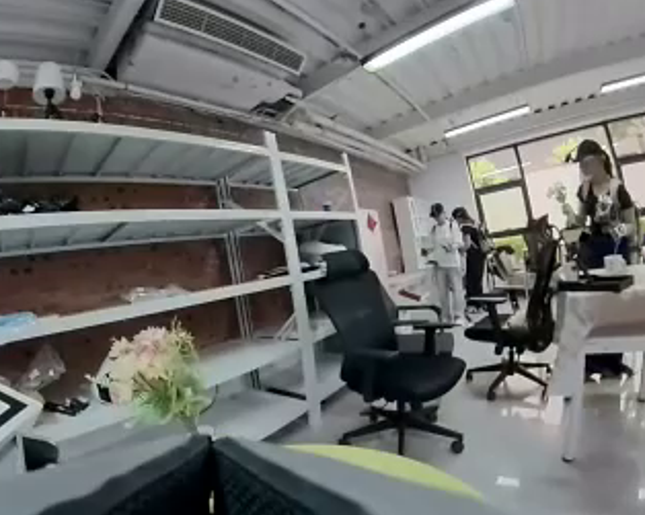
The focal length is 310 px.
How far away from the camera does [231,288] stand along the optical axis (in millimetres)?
1630

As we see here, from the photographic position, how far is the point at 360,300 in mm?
1973

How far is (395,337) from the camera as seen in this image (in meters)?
2.00

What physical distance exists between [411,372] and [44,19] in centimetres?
313.2

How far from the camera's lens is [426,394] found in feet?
4.70

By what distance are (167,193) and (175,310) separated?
88.9 cm

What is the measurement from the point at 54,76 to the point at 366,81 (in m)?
3.23

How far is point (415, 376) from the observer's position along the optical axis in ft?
5.22

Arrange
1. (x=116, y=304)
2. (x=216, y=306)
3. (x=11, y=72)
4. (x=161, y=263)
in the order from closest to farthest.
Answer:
(x=11, y=72)
(x=116, y=304)
(x=161, y=263)
(x=216, y=306)

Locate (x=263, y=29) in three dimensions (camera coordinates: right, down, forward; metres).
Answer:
(-0.344, -1.873, 2.279)

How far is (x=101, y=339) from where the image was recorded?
5.034 ft

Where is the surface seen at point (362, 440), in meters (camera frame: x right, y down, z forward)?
(0.307, 1.108, 1.823)

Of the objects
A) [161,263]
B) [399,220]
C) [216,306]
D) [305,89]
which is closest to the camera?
[161,263]

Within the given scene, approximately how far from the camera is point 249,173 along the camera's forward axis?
2542mm

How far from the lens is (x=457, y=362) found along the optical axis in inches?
68.41

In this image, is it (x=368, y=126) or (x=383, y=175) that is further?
(x=383, y=175)

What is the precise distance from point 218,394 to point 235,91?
2507 mm

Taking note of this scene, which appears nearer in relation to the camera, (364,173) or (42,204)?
(42,204)

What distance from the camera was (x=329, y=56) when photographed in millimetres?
2888

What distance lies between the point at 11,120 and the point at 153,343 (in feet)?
4.24

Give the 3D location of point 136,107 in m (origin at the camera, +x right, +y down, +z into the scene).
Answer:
(-1.353, -1.233, 2.027)

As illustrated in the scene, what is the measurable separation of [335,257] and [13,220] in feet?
5.55
